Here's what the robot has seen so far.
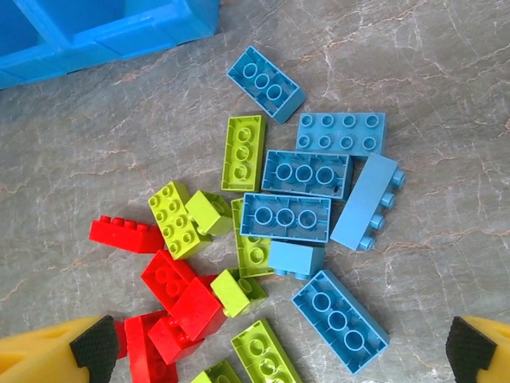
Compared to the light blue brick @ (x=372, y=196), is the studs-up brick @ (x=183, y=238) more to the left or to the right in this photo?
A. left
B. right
A
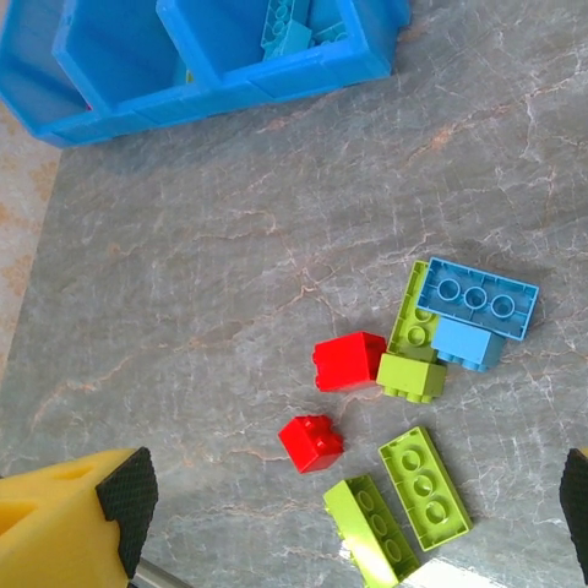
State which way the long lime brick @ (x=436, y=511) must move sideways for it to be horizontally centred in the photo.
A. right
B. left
B
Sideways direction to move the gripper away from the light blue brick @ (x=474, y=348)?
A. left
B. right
A
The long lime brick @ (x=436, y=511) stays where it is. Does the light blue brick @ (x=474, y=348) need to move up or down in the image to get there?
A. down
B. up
A
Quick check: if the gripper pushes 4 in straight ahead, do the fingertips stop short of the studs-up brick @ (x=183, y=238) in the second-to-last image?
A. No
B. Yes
B
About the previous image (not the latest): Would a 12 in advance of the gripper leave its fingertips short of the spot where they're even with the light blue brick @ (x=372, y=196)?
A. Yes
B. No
B
